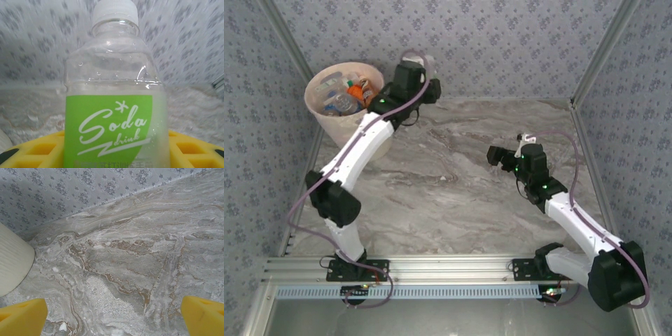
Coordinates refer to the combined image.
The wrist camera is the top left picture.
1. From where the camera sits, does the spot at pixel (14, 26) lie nearer than the spot at pixel (145, 39)?
yes
2. Which has the larger depth value, the spot at pixel (158, 122) or the spot at pixel (68, 38)?
The spot at pixel (68, 38), I'd say.
3. Let me know the depth of the spot at pixel (115, 64).
Roughly 7.0 cm from the viewpoint.
4. How far is the spot at pixel (78, 89) from me, looking through this camera?
The camera is 6.3 cm from the spot at pixel (78, 89).
